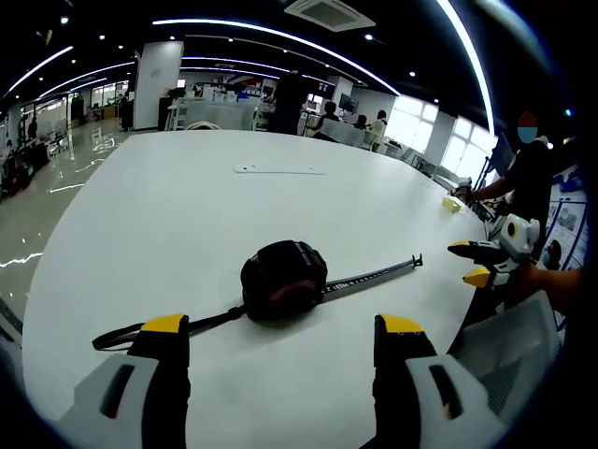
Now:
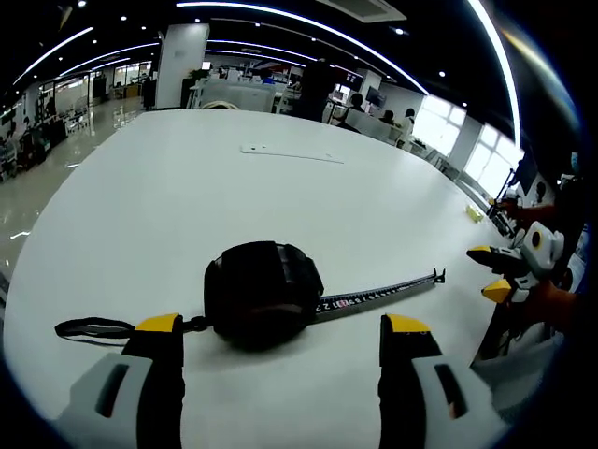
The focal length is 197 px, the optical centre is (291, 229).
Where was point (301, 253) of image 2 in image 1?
[309, 247]
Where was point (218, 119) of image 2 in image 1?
[205, 140]
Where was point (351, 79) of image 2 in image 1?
[324, 87]
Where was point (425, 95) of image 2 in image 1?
[397, 96]
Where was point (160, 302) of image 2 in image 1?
[197, 302]
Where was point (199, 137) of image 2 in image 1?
[193, 159]
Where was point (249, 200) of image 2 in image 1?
[253, 214]
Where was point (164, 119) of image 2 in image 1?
[154, 143]
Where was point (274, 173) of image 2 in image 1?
[267, 189]
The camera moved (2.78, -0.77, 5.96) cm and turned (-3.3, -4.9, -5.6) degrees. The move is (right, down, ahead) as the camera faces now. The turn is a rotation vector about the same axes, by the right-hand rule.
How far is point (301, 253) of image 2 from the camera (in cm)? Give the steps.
Same point in image 1: (309, 247)
Lens distortion: small
Without the rotation = (309, 247) rotated by (3.3, 4.9, 5.6) degrees = (325, 238)
Disparity in x = 325 - 301 = 24 px
Pixels from centre = 325 - 291 = 34 px
Depth = (focal length * move right - pixels from centre * move ahead) / disparity = (197 * 2.78 - 34 * 5.96) / 24 = (547.66 - 202.64) / 24 = 345.02 / 24 = 14.4 cm
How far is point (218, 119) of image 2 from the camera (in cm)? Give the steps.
Same point in image 1: (205, 140)
Lens distortion: too large to triangulate
Estimated depth: about 63.5 cm
